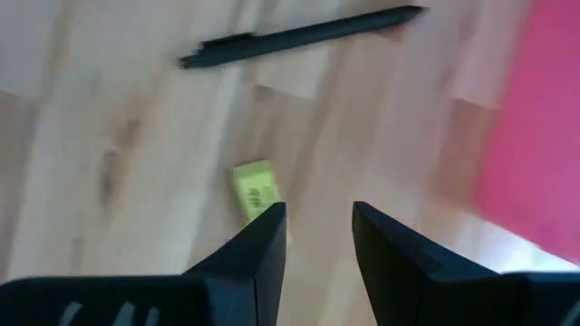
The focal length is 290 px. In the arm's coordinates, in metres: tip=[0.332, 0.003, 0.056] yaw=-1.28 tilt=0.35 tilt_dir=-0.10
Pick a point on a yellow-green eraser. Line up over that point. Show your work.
Yellow-green eraser: pixel (255, 189)
Where the gripper would land: (298, 191)
Error right in the picture ~ -0.025 m
Error up in the picture ~ 0.002 m
Picture right, in the arm's axes = (cos(yaw), sin(yaw)) = (cos(-1.28), sin(-1.28)) = (0.287, -0.958)
Picture up, in the arm's axes = (-sin(yaw), cos(yaw)) = (0.958, 0.287)
Move = error right * picture right + error up * picture up = -0.025 * (0.287, -0.958) + 0.002 * (0.958, 0.287) = (-0.005, 0.025) m
Goal = tip + move = (0.332, 0.003) + (-0.005, 0.025) = (0.327, 0.028) m
Length of the move = sqrt((-0.005)**2 + 0.025**2) = 0.025 m
Already lined up (within 0.02 m)? 0.025 >= 0.02, so no
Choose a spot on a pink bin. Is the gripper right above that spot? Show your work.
Pink bin: pixel (536, 136)
Where the gripper would land: (298, 191)
Error right in the picture ~ 0.166 m
Error up in the picture ~ 0.036 m
Picture right, in the arm's axes = (cos(yaw), sin(yaw)) = (cos(-1.28), sin(-1.28)) = (0.287, -0.958)
Picture up, in the arm's axes = (-sin(yaw), cos(yaw)) = (0.958, 0.287)
Move = error right * picture right + error up * picture up = 0.166 * (0.287, -0.958) + 0.036 * (0.958, 0.287) = (0.082, -0.149) m
Goal = tip + move = (0.332, 0.003) + (0.082, -0.149) = (0.414, -0.146) m
Length of the move = sqrt(0.082**2 + (-0.149)**2) = 0.170 m
Lined up (within 0.02 m)? 0.170 >= 0.02, so no
